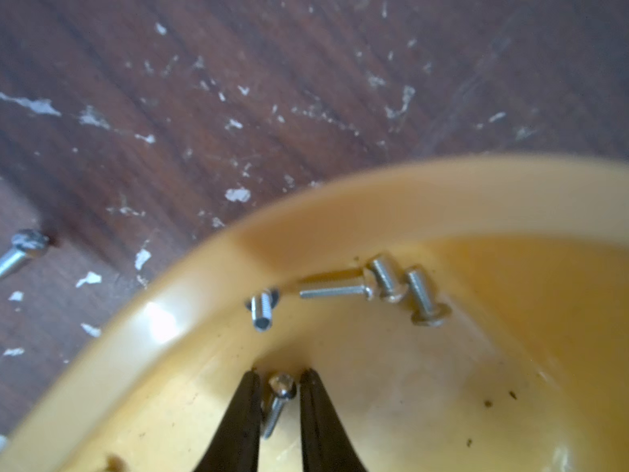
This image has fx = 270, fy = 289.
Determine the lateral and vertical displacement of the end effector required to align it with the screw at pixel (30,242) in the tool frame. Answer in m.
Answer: 0.081 to the left; 0.047 up
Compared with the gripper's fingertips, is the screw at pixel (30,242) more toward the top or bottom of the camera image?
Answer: top
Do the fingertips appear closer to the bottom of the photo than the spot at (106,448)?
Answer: no
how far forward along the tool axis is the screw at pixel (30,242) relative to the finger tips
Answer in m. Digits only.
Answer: 0.015
